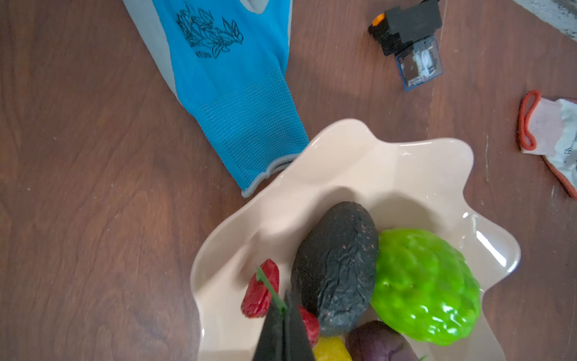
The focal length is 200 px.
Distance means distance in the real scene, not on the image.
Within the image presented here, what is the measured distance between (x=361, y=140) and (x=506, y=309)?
1.139ft

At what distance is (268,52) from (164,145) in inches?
4.06

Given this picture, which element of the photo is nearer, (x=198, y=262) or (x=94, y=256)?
(x=198, y=262)

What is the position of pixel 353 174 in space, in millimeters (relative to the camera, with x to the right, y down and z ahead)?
(53, -9, 154)

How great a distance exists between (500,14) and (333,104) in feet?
0.836

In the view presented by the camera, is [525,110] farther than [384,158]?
Yes

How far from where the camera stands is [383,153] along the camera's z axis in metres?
0.147

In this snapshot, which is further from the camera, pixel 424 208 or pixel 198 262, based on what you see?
pixel 424 208

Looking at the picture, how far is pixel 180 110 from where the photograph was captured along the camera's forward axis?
6.02 inches

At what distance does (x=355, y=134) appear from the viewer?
12.5 centimetres

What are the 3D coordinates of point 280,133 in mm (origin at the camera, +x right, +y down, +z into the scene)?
(-3, -39, 157)

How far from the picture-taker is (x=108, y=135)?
5.58 inches

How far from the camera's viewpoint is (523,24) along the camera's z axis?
0.845 ft

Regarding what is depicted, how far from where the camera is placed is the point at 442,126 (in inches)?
8.96

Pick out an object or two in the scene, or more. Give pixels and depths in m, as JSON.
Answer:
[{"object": "blue glove", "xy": [230, 78], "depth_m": 0.148}]

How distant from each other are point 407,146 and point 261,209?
111 mm

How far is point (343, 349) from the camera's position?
14.9 centimetres

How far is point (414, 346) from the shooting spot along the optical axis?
7.33 inches
